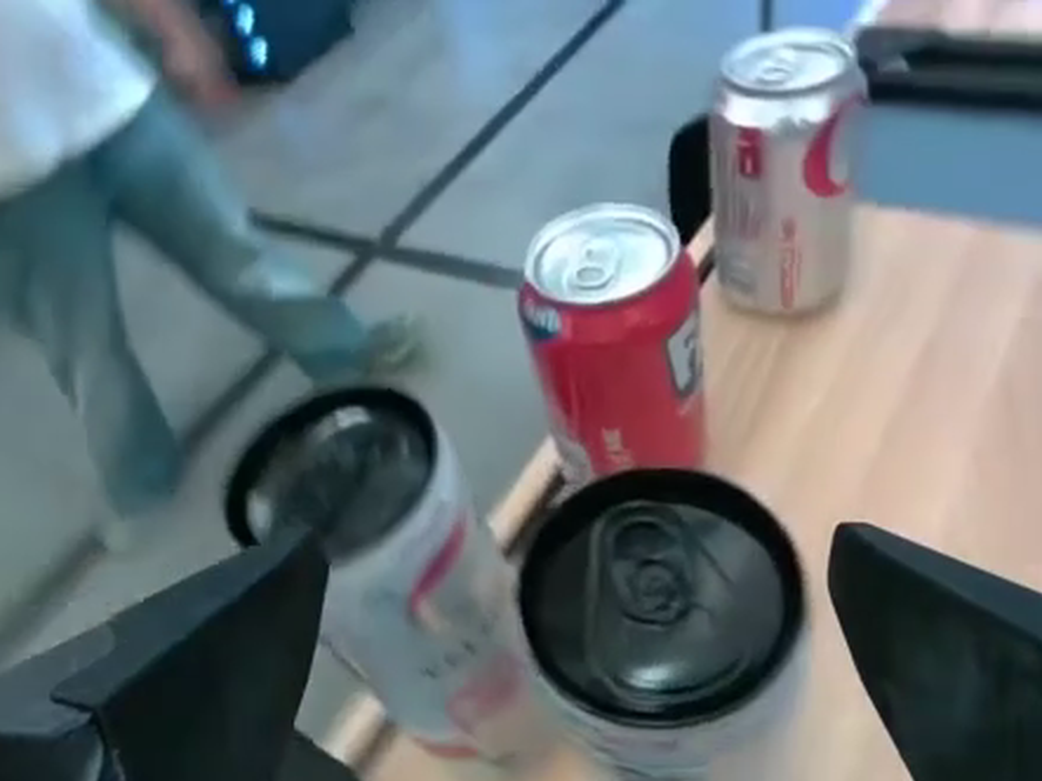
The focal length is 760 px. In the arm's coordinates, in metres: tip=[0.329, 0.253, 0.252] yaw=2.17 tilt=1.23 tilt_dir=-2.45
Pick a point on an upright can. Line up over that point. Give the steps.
Upright can: at (655, 622)
Spot straight below the gripper: (620, 699)
Offset right in the picture ~ 0.008 m
Offset up in the picture ~ 0.012 m
Picture right, in the arm's axes = (cos(yaw), sin(yaw)) = (cos(2.17), sin(2.17)) = (-0.564, 0.826)
Picture up, in the arm's axes = (-sin(yaw), cos(yaw)) = (-0.826, -0.564)
Move = offset right * picture right + offset up * picture up = 0.008 * (-0.564, 0.826) + 0.012 * (-0.826, -0.564) = (-0.014, 0.000) m
Target = tip + move = (0.329, 0.253) + (-0.014, 0.000) = (0.315, 0.253) m
Distance to move = sqrt((-0.014)**2 + 0.000**2) = 0.014 m
Lined up before the move (within 0.02 m)? 0.014 < 0.02, so yes
